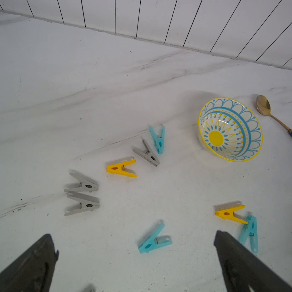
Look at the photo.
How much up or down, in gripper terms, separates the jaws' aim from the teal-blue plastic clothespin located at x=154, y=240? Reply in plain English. Shift 15.8 centimetres down to line up.
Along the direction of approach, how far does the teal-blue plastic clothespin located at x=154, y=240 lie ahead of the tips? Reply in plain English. About 11.0 centimetres, forward only.
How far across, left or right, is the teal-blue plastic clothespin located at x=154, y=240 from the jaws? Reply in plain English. About 3.8 centimetres right.
